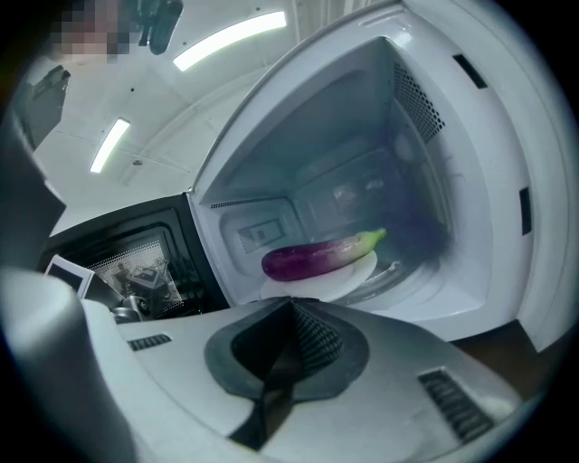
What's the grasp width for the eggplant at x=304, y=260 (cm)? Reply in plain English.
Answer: The real-world width of the eggplant at x=304, y=260 is close to 3.3 cm.
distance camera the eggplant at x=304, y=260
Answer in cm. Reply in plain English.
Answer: From where the picture was taken, the eggplant at x=304, y=260 is about 14.7 cm away.
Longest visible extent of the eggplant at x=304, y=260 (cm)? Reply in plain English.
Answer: Based on the photo, the length of the eggplant at x=304, y=260 is estimated at 13.8 cm.
